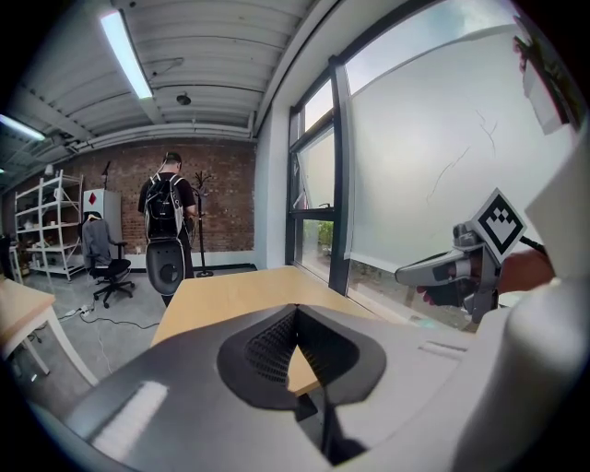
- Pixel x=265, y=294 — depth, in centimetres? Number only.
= 51.4
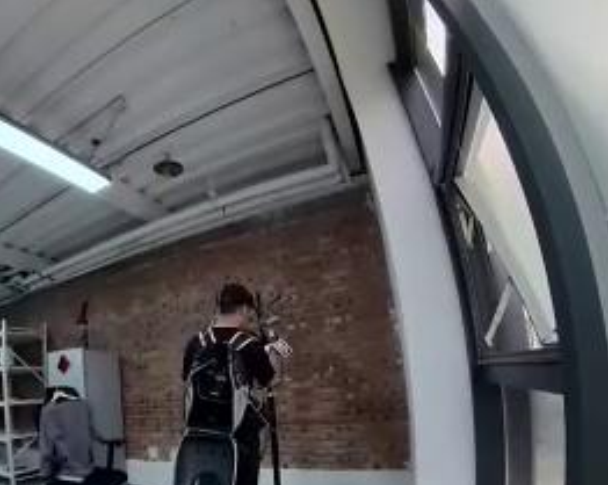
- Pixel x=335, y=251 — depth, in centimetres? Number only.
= 300.1
